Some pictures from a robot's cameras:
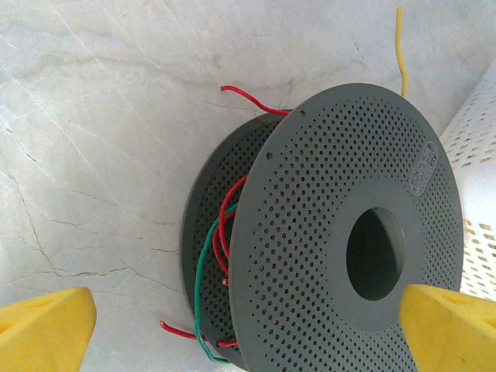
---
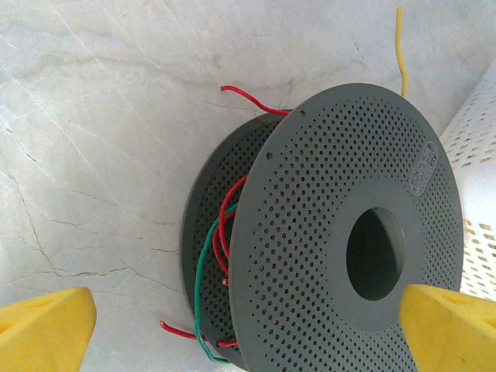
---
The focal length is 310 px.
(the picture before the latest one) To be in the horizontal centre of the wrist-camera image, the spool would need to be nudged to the left.
